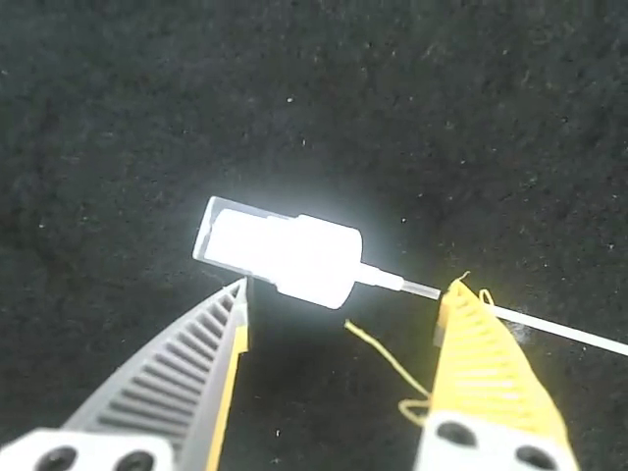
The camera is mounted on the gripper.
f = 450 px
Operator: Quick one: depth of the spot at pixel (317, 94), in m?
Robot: 0.129 meters.
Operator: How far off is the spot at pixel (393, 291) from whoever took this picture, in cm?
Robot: 15.3 centimeters.
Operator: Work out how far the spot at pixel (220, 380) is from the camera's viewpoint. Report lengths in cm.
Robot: 10.0 centimeters.
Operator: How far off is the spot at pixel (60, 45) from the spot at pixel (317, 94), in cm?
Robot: 7.1 centimeters.
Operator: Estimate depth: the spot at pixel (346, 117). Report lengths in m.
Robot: 0.131 meters.
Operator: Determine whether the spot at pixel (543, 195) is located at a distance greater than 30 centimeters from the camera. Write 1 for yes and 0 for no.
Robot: 0
